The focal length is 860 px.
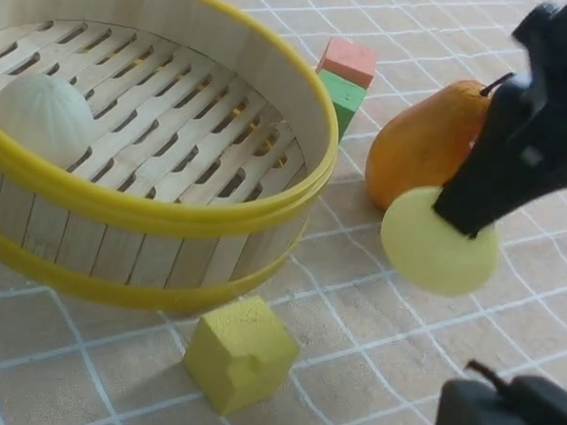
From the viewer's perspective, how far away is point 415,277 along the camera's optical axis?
17.50 inches

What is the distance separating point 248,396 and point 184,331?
4.8 centimetres

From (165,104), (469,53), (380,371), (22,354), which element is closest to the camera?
(22,354)

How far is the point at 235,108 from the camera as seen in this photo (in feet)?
1.74

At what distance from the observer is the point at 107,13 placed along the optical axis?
53.6 cm

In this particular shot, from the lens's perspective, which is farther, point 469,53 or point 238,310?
point 469,53

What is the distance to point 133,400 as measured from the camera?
1.220ft

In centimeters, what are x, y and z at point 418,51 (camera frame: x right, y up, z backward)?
(11.0, 13.3, -73.9)

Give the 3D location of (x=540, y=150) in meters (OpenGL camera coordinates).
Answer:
(0.106, 0.026, -0.382)

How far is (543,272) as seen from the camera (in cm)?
56.3

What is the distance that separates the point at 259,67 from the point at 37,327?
235mm

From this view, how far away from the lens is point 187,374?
0.40 meters

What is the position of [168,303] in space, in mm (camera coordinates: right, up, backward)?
(-56, -45, -416)

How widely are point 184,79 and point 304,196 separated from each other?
14.3cm

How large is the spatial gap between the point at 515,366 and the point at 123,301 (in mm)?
218

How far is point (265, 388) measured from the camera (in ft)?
1.28

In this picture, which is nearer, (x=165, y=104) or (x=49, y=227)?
(x=49, y=227)

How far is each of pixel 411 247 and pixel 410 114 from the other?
4.50 inches

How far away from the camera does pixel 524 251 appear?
0.57 m

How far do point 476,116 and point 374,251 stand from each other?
0.308ft

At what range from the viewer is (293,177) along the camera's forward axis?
47.4 cm

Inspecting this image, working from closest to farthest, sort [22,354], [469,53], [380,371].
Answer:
[22,354]
[380,371]
[469,53]

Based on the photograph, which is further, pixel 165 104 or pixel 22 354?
pixel 165 104
